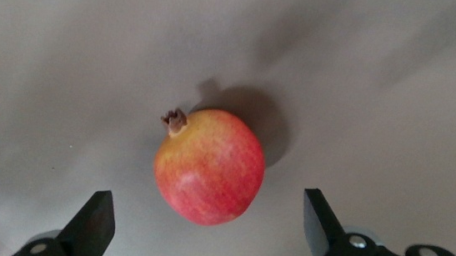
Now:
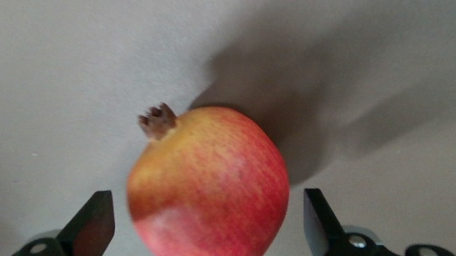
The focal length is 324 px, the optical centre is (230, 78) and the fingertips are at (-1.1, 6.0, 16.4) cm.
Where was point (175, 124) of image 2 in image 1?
[186, 122]
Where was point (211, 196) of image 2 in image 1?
[212, 168]
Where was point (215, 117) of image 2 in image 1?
[213, 117]
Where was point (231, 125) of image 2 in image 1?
[224, 122]
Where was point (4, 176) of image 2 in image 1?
[45, 164]
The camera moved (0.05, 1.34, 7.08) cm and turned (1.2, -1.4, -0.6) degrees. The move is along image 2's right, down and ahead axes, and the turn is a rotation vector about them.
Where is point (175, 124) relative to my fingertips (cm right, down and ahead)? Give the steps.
Match in image 1: (186, 122)
Lens distortion: small
Without the rotation = (186, 122) rotated by (-1.2, 1.4, 0.6) degrees = (193, 128)
Parallax in x = 193 - 175 = 18 px
Pixels from centre = 193 - 230 = -37 px
Depth = (focal length × move right - pixels from centre × move ahead) / parallax = (324 × 0.05 - (-37) × 7.08) / 18 = (16.2 - (-261.96)) / 18 = 278.16 / 18 = 15.5 cm
Right of the camera = (x - centre x) × depth / focal length = (175 - 230) × 15.5 / 324 = -2.6 cm
Down from the camera = (y - centre y) × depth / focal length = (124 - 78) × 15.5 / 324 = 2.2 cm
From the fingertips = (right, down, depth) - fingertips = (-2.6, 2.2, 15.5) - (-1.1, 6.0, 16.4) = (-1.5, -3.8, -0.9) cm
If I closed now, would that point be between the fingertips? no
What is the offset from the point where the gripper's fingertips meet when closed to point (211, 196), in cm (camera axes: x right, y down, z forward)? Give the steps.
Match in image 1: (212, 168)
Lens distortion: small
Without the rotation = (212, 168) rotated by (-1.2, 1.4, 0.6) degrees = (219, 175)
Parallax in y = 175 - 196 = -21 px
Pixels from centre = 175 - 78 = 97 px
Depth = (focal length × move down - pixels from centre × move ahead) / parallax = (324 × 1.34 - 97 × 7.08) / (-21) = (434.16 - 686.76) / (-21) = -252.6 / (-21) = 12.0 cm
Right of the camera = (x - centre x) × depth / focal length = (211 - 230) × 12.0 / 324 = -0.7 cm
Down from the camera = (y - centre y) × depth / focal length = (196 - 78) × 12.0 / 324 = 4.4 cm
From the fingertips = (right, down, depth) - fingertips = (-0.7, 4.4, 12.0) - (-1.1, 6.0, 16.4) = (0.4, -1.6, -4.4) cm
If I closed now, would that point be between the fingertips? no
